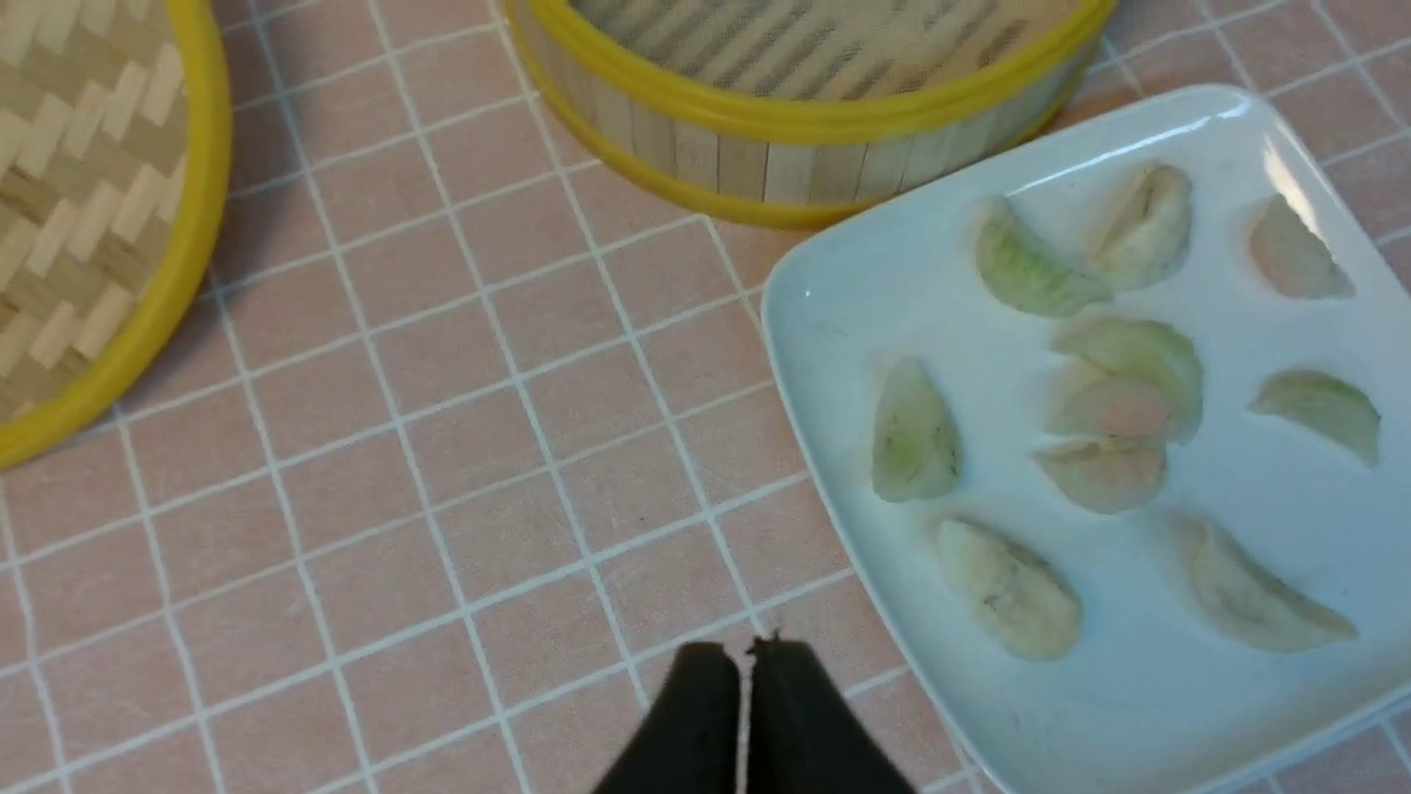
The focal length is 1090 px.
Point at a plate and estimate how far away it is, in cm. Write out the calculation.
Location: (1150, 716)
Edges: (1017, 149), (1297, 759)
Span in the image = √((1297 − 1017)² + (759 − 149)²) = 671 px
True span ≈ 24.1 cm
Depth = focal length × true span / span in the image = 1090 × 24.1 / 671 = 39.1 cm
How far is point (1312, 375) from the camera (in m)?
0.408
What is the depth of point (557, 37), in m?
0.397
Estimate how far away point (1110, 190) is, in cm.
43.6
